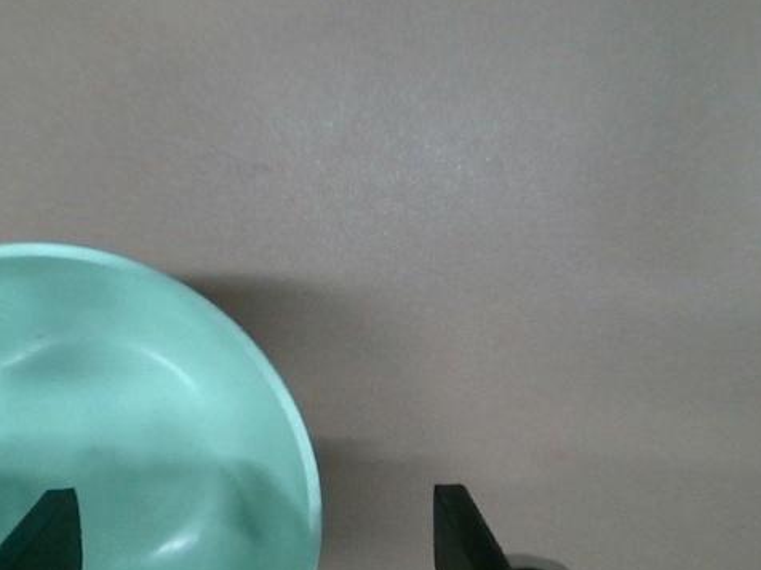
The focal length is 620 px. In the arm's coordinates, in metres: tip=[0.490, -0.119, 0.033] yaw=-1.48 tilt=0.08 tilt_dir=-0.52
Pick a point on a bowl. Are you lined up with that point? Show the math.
Bowl: at (0, 376)
Where the gripper would land: (258, 474)
Gap right in the image ~ -0.077 m
Gap up in the image ~ 0.030 m
Image right, in the arm's axes = (cos(yaw), sin(yaw)) = (cos(-1.48), sin(-1.48)) = (0.091, -0.996)
Image up, in the arm's axes = (-sin(yaw), cos(yaw)) = (0.996, 0.091)
Move = gap right * image right + gap up * image up = -0.077 * (0.091, -0.996) + 0.030 * (0.996, 0.091) = (0.023, 0.079) m
Goal = tip + move = (0.490, -0.119) + (0.023, 0.079) = (0.513, -0.040) m
Length of the move = sqrt(0.023**2 + 0.079**2) = 0.082 m
Lined up (within 0.02 m)? 0.082 >= 0.02, so no
